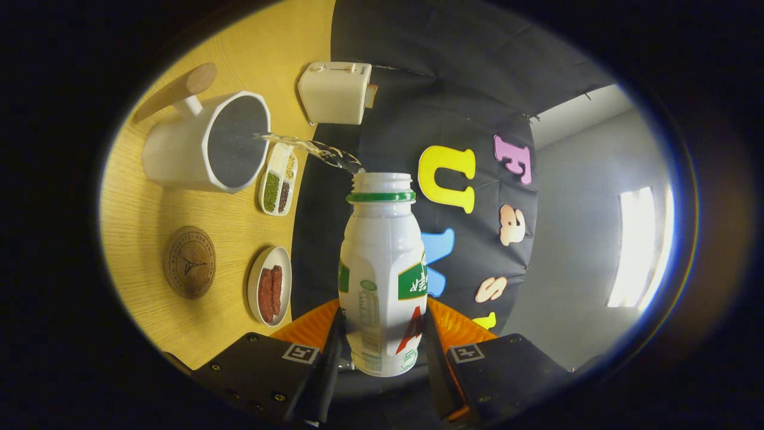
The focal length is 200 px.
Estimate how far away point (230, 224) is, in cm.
23.4
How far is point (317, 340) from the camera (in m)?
0.080
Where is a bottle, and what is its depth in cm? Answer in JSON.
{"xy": [383, 264], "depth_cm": 9.3}
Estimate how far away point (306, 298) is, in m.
0.708
